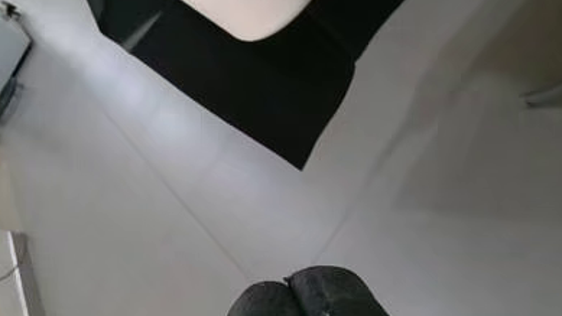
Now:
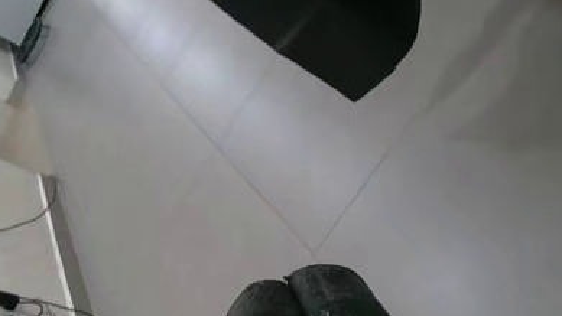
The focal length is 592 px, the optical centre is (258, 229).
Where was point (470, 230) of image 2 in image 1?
[427, 289]
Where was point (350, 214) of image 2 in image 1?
hidden
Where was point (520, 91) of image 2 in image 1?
[470, 156]
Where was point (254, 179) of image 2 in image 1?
[221, 238]
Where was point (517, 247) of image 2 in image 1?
[472, 306]
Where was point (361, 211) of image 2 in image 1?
hidden
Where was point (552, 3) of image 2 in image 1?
[496, 74]
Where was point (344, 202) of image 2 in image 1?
[308, 261]
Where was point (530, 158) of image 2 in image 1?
[481, 219]
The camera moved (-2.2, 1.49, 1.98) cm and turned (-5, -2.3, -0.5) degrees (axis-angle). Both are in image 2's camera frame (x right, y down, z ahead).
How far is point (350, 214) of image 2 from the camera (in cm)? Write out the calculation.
Same point in image 1: hidden, so can't triangulate
Estimated depth: about 108.7 cm
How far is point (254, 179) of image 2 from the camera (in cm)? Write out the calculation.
Same point in image 1: (221, 238)
Lens distortion: small
Without the rotation = (221, 238) rotated by (5, 2.3, 0.5) degrees = (245, 186)
Shift in x = 245 - 254 = -9 px, too small to triangulate
Estimated depth: about 134.0 cm
